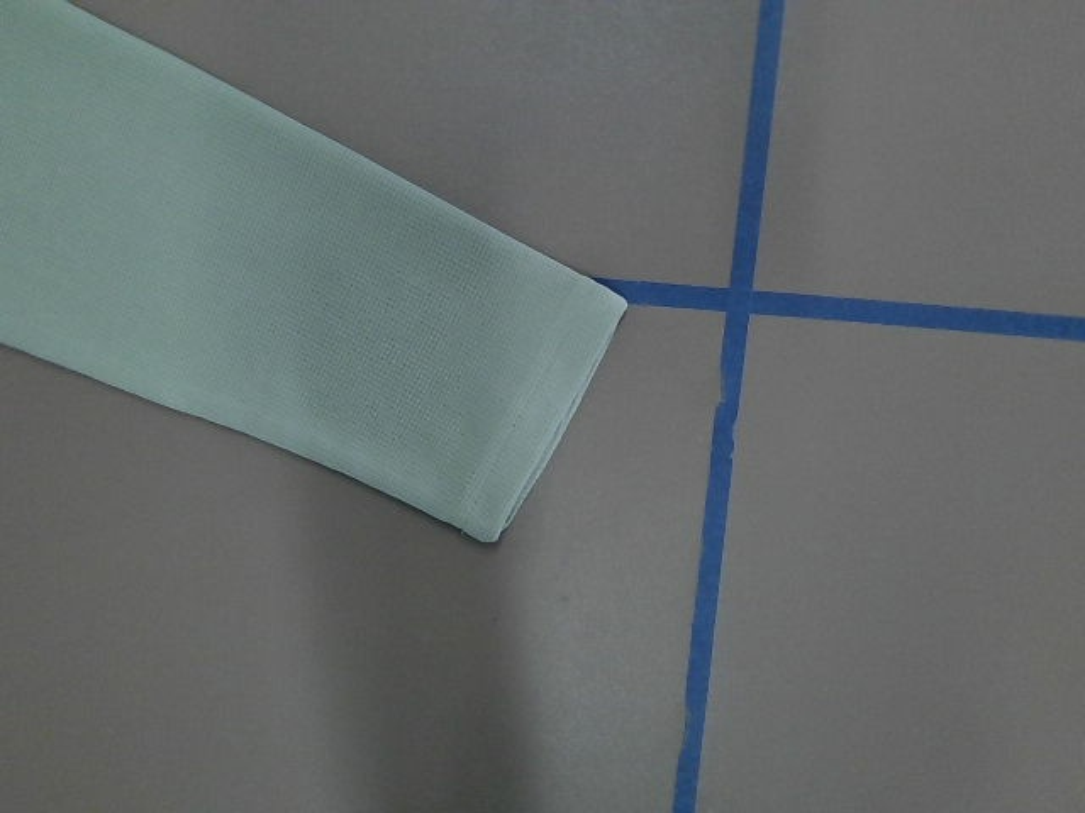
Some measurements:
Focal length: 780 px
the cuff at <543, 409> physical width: 0.025 metres.
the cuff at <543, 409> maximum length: 0.124 metres.
